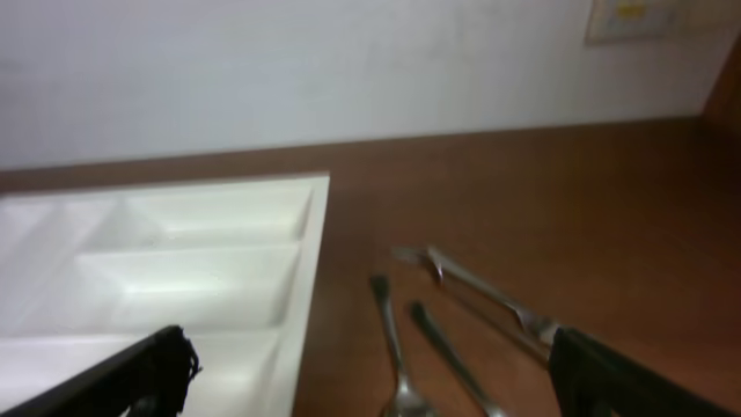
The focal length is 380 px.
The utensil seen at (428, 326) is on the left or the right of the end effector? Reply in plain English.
Pretty sure it's right.
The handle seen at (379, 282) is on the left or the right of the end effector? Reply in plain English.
Pretty sure it's right.
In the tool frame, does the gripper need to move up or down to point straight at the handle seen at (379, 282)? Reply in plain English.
In gripper coordinates, the vertical direction toward the handle seen at (379, 282) is down.
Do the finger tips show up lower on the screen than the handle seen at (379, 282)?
Yes.
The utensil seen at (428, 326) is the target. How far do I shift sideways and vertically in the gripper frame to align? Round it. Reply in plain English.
Move 2 inches to the right and 7 inches down.
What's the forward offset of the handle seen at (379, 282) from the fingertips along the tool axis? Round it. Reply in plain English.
Close to 10 inches.
